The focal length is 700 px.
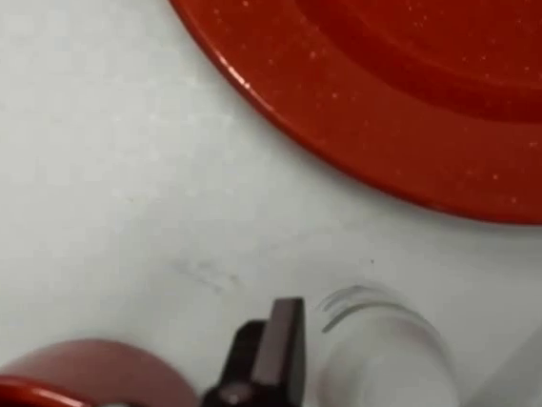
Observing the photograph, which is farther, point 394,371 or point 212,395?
point 394,371

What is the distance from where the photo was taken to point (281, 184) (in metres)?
0.24

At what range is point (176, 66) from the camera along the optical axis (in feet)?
0.79

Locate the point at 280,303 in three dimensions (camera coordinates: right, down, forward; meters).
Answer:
(0.002, 0.022, 0.151)

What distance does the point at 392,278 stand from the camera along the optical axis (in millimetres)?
234

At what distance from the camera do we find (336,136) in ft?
0.72

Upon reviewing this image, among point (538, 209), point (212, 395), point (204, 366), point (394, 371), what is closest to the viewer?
point (212, 395)

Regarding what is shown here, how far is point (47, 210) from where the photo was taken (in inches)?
9.53

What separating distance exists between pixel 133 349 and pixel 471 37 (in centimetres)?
15.1

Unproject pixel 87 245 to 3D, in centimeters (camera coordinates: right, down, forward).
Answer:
(-6.0, 1.4, 24.0)

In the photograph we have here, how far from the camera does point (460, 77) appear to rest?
227 mm

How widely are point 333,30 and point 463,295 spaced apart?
0.10 metres

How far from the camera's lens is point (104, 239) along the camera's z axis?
0.787 feet

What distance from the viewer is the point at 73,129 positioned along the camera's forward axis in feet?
0.80

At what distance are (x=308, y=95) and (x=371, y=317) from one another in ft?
0.25

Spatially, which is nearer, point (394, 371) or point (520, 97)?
point (394, 371)

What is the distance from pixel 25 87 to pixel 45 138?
0.02m
